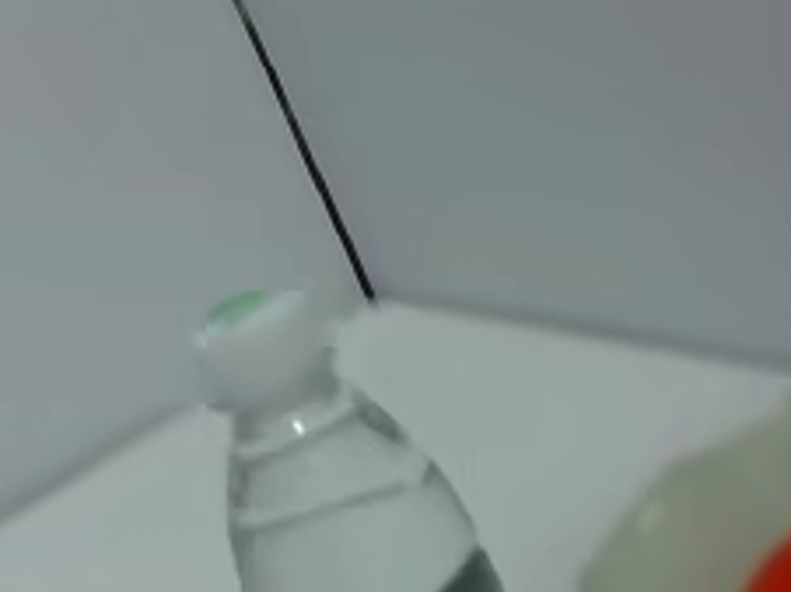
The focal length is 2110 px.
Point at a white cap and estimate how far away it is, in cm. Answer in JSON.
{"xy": [264, 345], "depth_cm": 49.3}
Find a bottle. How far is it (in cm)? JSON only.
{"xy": [372, 590], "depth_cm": 50.5}
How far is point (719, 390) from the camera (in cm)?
78.2
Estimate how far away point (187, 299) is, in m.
1.01
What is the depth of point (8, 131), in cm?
96.2
